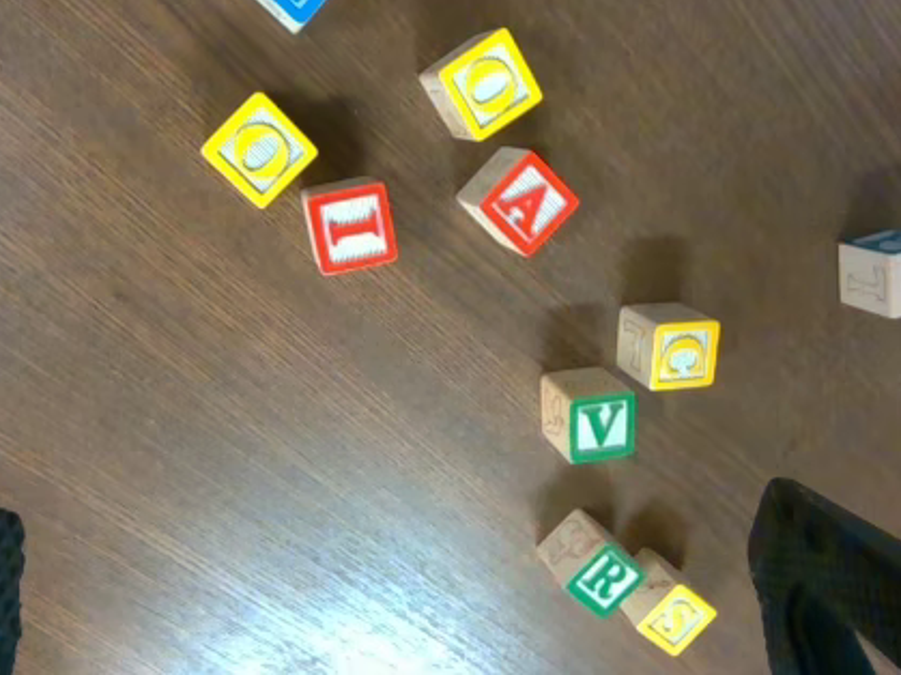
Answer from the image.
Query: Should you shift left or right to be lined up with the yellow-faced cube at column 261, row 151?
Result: left
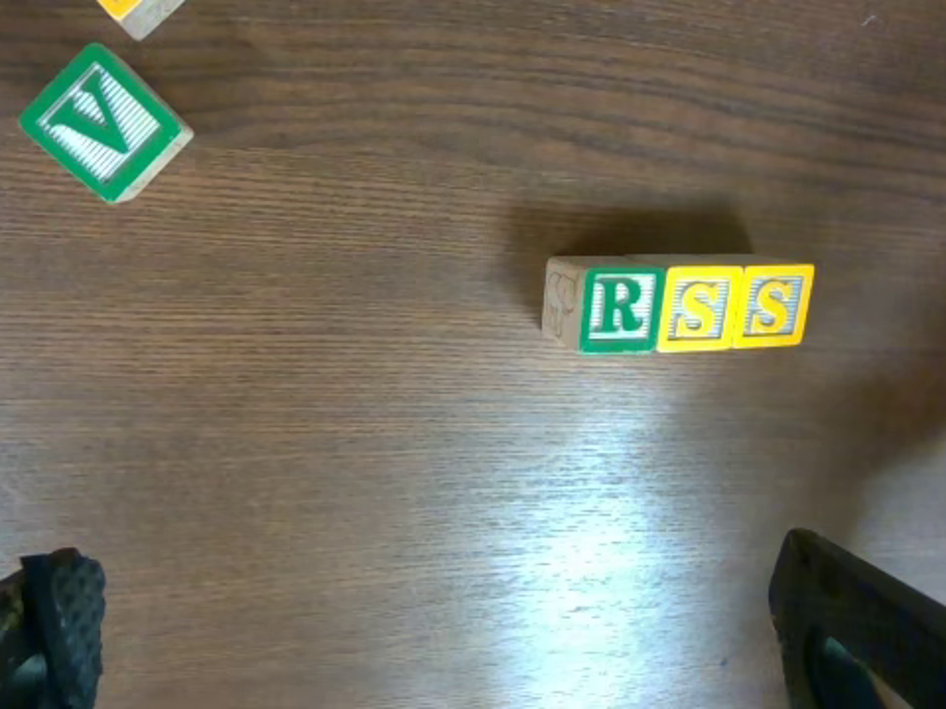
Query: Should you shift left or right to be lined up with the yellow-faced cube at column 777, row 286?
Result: right
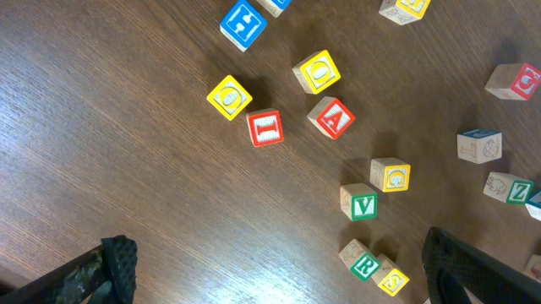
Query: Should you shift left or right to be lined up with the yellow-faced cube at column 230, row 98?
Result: left
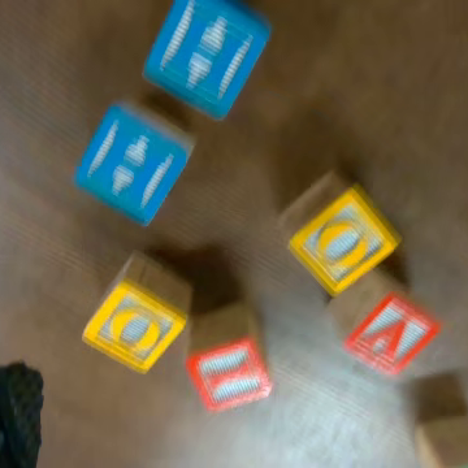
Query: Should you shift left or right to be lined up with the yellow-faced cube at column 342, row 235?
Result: right
